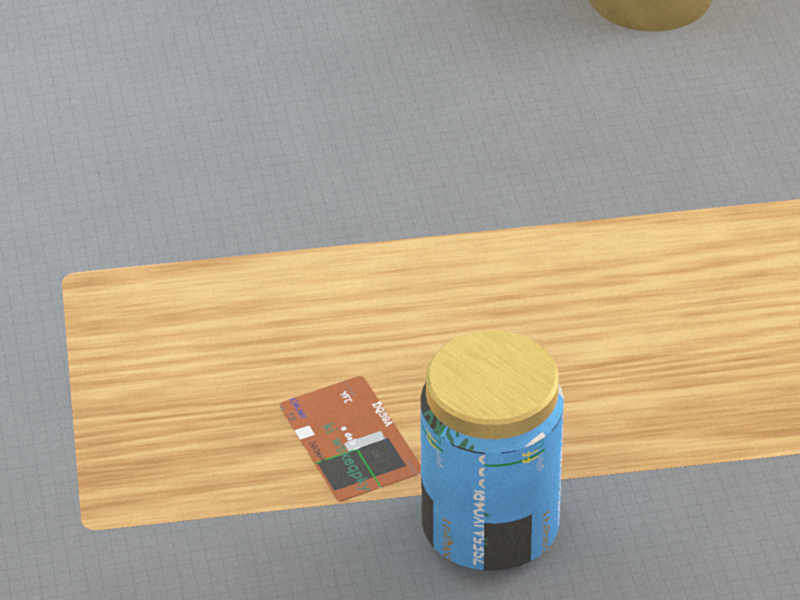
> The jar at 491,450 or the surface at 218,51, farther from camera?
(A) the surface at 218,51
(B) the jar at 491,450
A
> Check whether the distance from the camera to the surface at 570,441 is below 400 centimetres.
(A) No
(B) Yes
B
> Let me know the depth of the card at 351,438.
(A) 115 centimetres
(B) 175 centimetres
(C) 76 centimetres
B
